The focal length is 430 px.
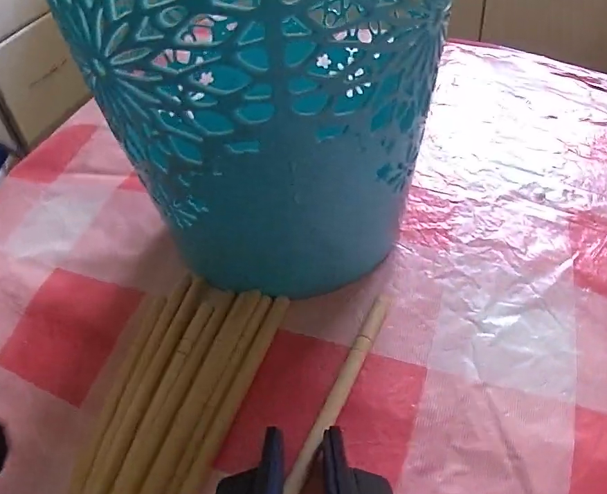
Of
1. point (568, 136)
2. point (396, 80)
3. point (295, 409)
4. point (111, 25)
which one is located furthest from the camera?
point (568, 136)

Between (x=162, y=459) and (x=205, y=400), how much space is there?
25mm

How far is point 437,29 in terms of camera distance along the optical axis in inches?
4.10

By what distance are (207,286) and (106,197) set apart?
95 mm

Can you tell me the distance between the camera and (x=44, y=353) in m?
0.15

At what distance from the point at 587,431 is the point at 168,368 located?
155 millimetres

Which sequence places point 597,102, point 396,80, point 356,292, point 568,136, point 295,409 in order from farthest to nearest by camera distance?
1. point 597,102
2. point 568,136
3. point 356,292
4. point 295,409
5. point 396,80

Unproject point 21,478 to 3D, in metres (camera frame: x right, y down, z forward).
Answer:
(-0.107, 0.079, 0.115)

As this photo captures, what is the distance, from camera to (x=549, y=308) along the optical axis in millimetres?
152

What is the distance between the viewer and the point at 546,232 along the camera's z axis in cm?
18.0

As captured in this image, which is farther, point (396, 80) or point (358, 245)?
point (358, 245)

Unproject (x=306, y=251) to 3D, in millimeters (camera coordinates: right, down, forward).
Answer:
(1, 2, 143)

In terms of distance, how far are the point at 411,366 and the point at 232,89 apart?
0.11 m

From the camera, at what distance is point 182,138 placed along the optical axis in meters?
0.11

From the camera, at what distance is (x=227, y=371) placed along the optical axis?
0.14 meters

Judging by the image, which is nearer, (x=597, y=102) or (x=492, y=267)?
(x=492, y=267)

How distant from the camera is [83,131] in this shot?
0.27 m

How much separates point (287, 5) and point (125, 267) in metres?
0.14

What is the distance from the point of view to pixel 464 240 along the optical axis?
0.18 metres

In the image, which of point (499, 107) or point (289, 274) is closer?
point (289, 274)

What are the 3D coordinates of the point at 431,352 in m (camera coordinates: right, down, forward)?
(0.046, 0.036, 0.143)

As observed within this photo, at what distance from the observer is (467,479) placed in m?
0.11

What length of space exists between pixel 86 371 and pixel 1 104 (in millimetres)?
527
